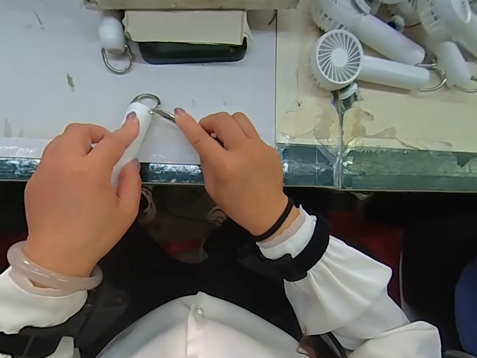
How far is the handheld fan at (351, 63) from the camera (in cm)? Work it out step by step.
Endpoints: (311, 70), (428, 70)
Real size ~ 13.8 cm
Size in pixels = 428 - 311 = 117 px
Focal length ~ 260 px
Depth = focal length * real size / size in pixels = 260 * 13.8 / 117 = 30.7 cm
